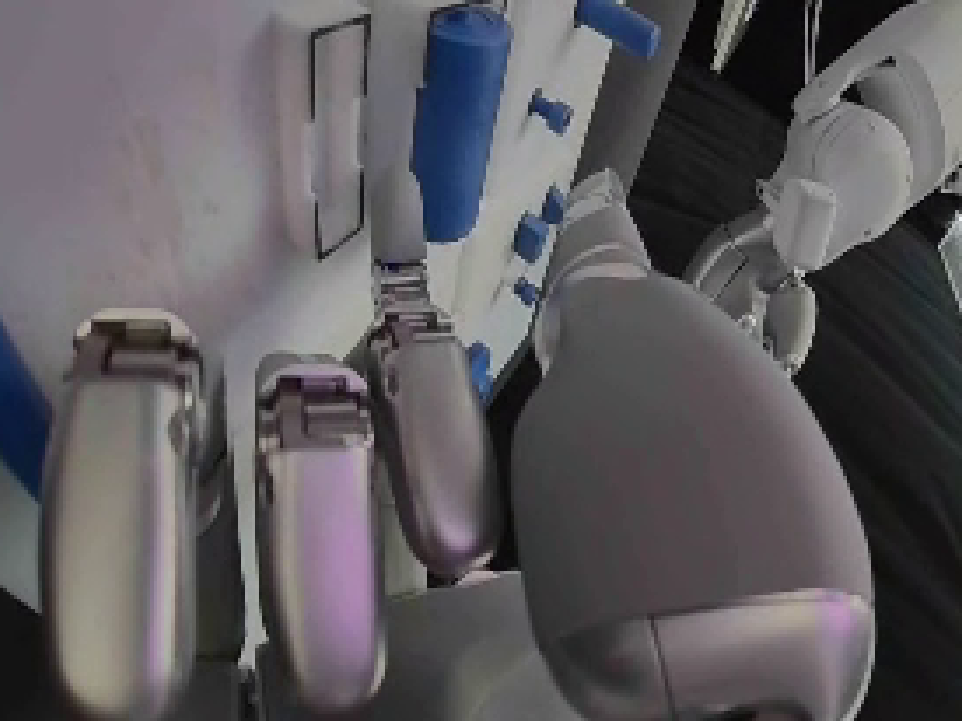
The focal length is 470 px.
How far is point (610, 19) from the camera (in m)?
0.197
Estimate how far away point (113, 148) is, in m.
0.070
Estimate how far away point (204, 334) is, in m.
0.112
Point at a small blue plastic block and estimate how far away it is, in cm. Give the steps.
Location: (460, 120)
Endpoints: (418, 113), (494, 124)
Size in the image = √((494 - 418)² + (124 - 113)²) = 77 px
True size ≈ 2.2 cm
Depth = focal length × true size / size in the image = 470 × 2.2 / 77 = 13.4 cm
